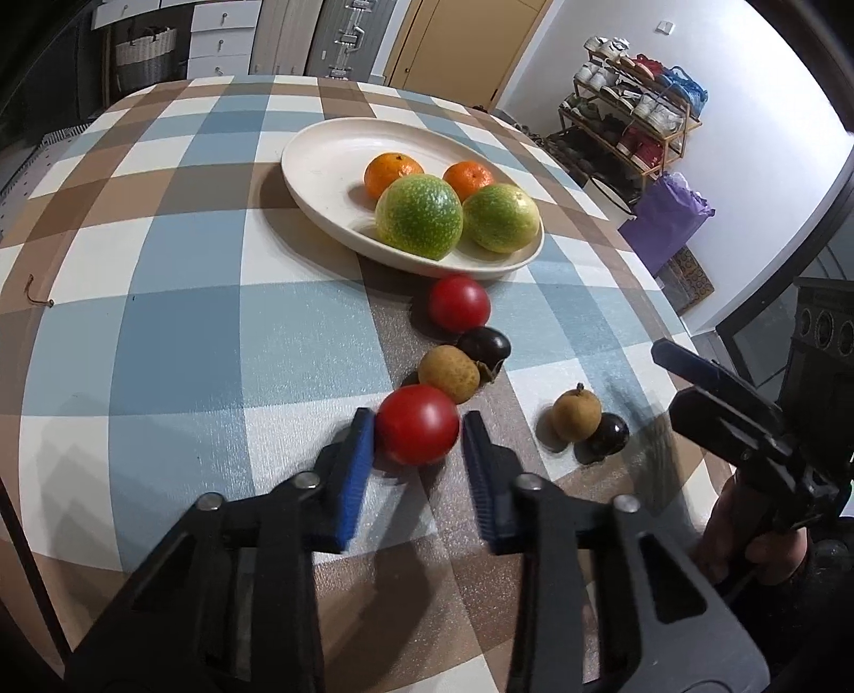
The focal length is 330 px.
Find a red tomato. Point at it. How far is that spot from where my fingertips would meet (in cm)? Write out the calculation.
Where the fingertips would meet: pixel (417, 419), depth: about 13.1 cm
Red tomato: pixel (416, 429), depth: about 11.5 cm
Forward = object depth - fingertip depth = 11.5 - 13.1 = -1.6 cm
Right of the fingertips: about 0.0 cm
Down from the fingertips: about 0.0 cm
Straight-line distance = sqrt(forward^2 + right^2 + down^2) = sqrt((-1.6)^2 + 0.0^2 + 0.0^2) = 1.6 cm
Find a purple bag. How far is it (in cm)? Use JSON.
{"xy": [668, 212], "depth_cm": 112.0}
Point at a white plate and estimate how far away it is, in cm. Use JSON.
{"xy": [327, 157], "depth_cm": 25.9}
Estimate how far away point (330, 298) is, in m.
0.19
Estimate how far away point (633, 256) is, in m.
0.42
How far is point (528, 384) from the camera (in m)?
0.20
